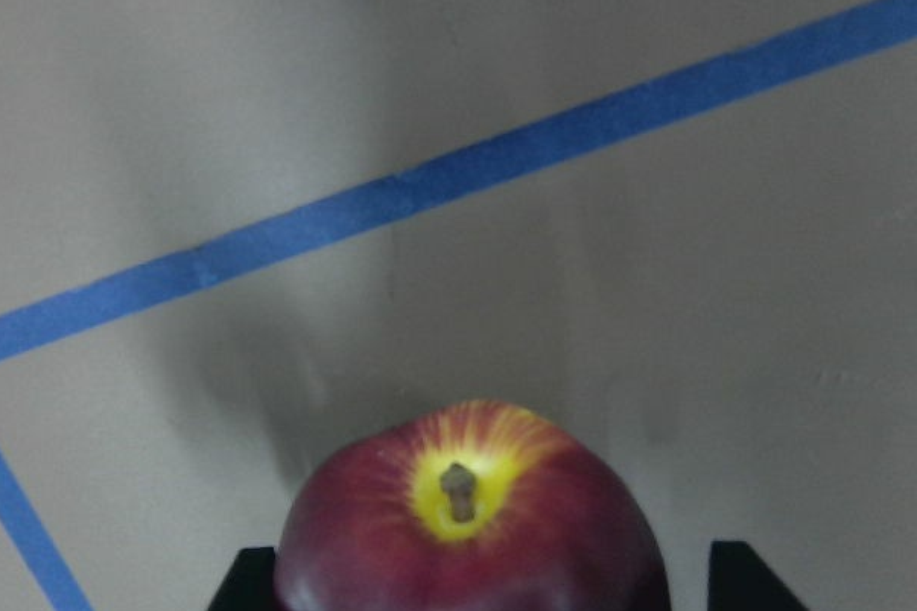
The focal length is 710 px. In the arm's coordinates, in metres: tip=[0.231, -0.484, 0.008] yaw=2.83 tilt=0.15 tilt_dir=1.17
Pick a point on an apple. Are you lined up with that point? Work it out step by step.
Apple: at (466, 538)
Where the gripper would land: (484, 514)
Error right in the image ≈ -0.005 m
Error up in the image ≈ 0.023 m, ignoring height (the point only appears below the landing spot because of the viewpoint)
Image right, in the arm's axes = (cos(yaw), sin(yaw)) = (cos(2.83), sin(2.83)) = (-0.952, 0.307)
Image up, in the arm's axes = (-sin(yaw), cos(yaw)) = (-0.307, -0.952)
Move = error right × image right + error up × image up = -0.005 × (-0.952, 0.307) + 0.023 × (-0.307, -0.952) = (-0.002, -0.023) m
Goal = tip + move = (0.231, -0.484) + (-0.002, -0.023) = (0.229, -0.507) m
Length of the move = √((-0.002)² + (-0.023)²) = 0.023 m
Lined up (within 0.02 m)? 0.023 ≥ 0.02, so no
